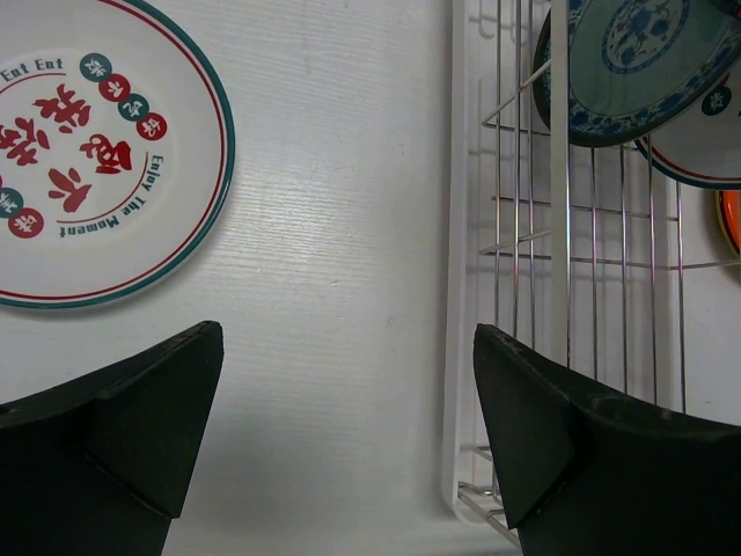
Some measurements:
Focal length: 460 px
Is the part of the blue-patterned plate located at x=644, y=57 lost if only the right half of the frame is kept?
No

Suppose a toy car drives from the dish rack located at x=598, y=260 straight to the photo's right side. Does it have to cross the middle of the photo?
No

